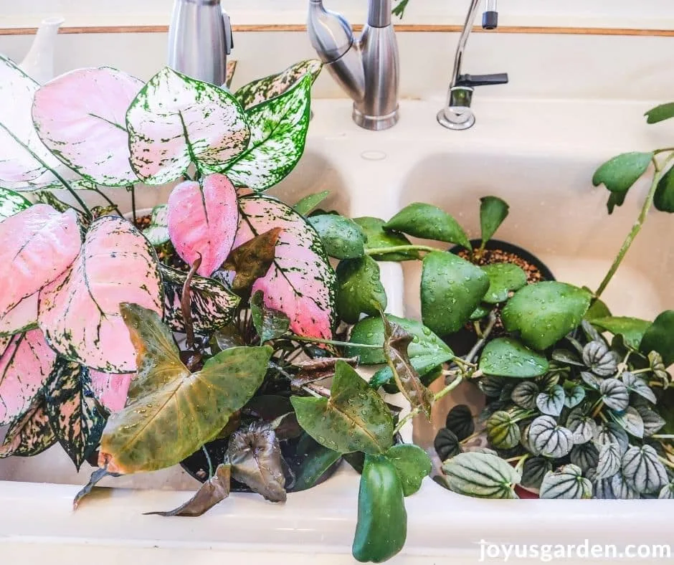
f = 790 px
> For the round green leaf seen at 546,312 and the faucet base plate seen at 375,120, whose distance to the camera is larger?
My answer is the faucet base plate.
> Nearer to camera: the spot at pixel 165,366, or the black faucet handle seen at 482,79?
The spot at pixel 165,366 is closer.
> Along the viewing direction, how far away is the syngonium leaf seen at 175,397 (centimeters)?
That's 58.0 cm.
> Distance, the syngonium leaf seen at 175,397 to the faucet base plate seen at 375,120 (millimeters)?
approx 566 mm
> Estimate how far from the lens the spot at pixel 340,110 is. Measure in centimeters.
108.0 cm.
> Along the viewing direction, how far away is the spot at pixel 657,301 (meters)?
The camera is 1.089 m from the spot at pixel 657,301.
